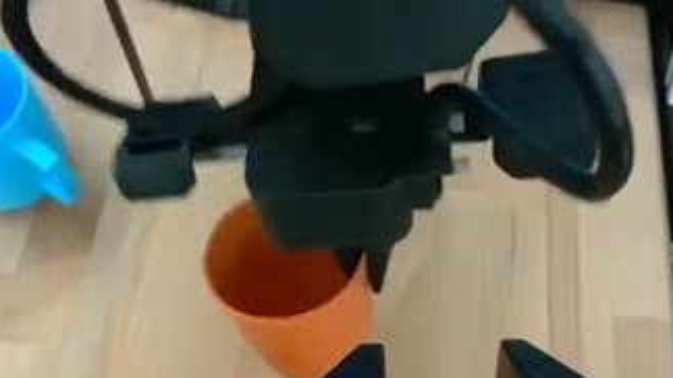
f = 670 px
* **camera proximity the spot at column 190, row 202 vs the orange cup near column 289, row 289:** orange cup near column 289, row 289
* **closer to viewer the spot at column 532, row 300 vs the spot at column 104, row 59:** spot at column 532, row 300
* **Distance (the orange cup near column 289, row 289, the spot at column 532, row 300) (millimetres):** 202
* **the spot at column 264, row 192 depth (from camera) (millimetres):** 212
* **closer to viewer the spot at column 512, row 306 vs the spot at column 204, row 38:** spot at column 512, row 306
* **distance from the spot at column 28, row 316 to the spot at column 104, row 59 (millimetres):** 228
* **range to the spot at column 28, row 316 (millimetres):** 460
